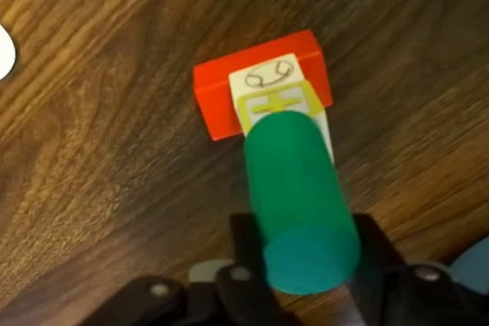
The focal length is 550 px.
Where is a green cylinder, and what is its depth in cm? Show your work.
Location: (297, 179)
Endpoints: (253, 212), (342, 193)
Size in the image = √((342 - 253)² + (212 - 193)²) = 91 px
Real size ≈ 2.7 cm
Distance from the camera = focal length · real size / size in the image = 550 · 2.7 / 91 = 16.3 cm
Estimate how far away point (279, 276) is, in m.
0.159
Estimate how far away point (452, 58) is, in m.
0.277
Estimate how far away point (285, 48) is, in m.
0.253
